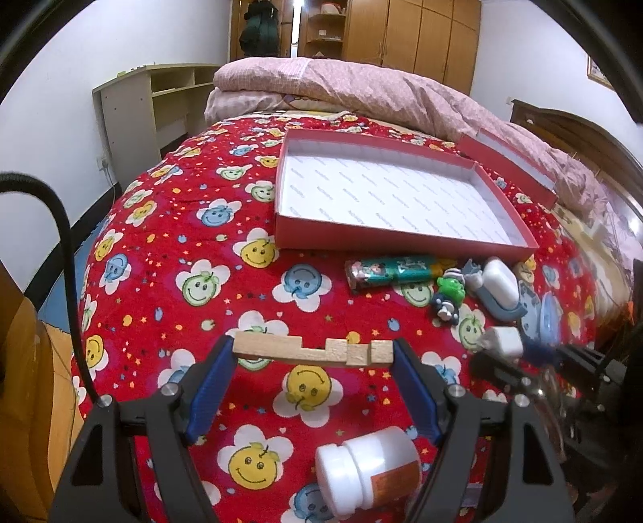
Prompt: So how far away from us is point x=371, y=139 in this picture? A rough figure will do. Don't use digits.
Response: Twenty-seven centimetres.

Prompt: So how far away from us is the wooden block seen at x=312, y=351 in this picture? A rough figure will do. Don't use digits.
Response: Eleven centimetres.

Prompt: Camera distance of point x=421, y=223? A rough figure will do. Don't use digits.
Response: Twenty-two centimetres.

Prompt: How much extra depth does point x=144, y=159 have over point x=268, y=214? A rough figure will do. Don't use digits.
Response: Seventy-nine centimetres.

